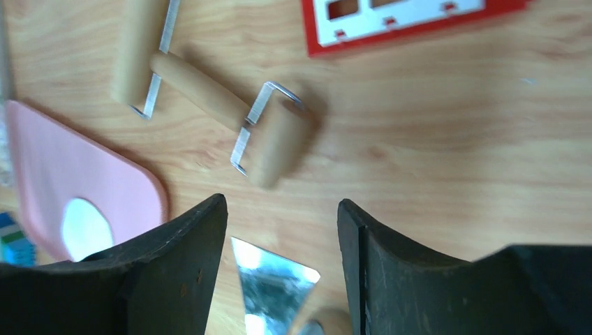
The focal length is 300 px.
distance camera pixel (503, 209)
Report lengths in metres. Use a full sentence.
The estimated depth of pixel (503, 209) from the camera is 0.163 m.
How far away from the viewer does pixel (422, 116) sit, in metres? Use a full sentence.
The camera is separated from pixel (422, 116) by 0.171 m.
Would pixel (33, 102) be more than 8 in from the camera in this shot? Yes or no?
yes
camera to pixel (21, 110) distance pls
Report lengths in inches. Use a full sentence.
Measured from the camera, pixel (21, 110) is 15.7 in away.
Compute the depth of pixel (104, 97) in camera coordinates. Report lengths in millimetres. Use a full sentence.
Relative to the camera, pixel (104, 97) sits at a depth of 309 mm.
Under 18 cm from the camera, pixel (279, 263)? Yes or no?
no
